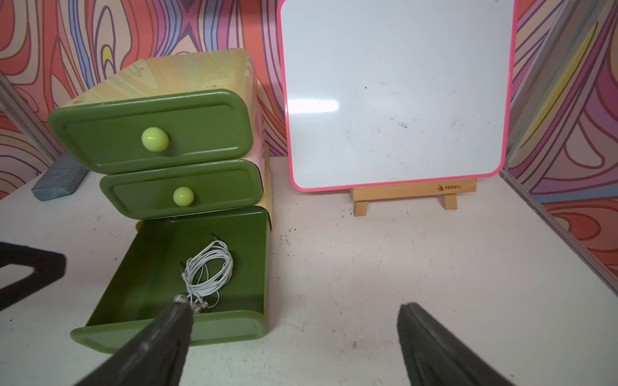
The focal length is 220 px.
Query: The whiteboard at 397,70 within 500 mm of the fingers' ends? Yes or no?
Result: yes
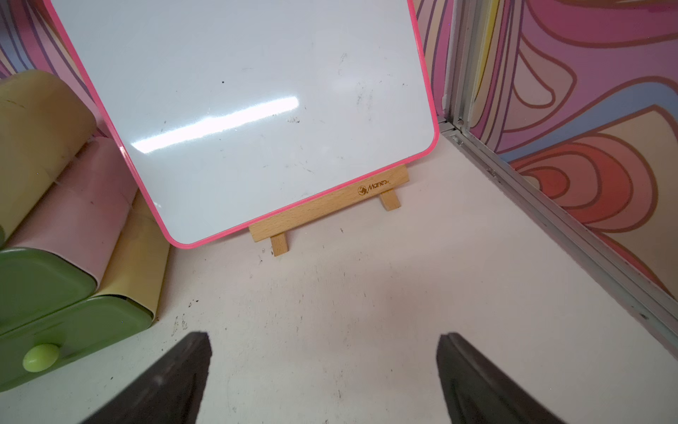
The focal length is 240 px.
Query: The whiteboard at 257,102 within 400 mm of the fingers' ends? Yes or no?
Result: yes
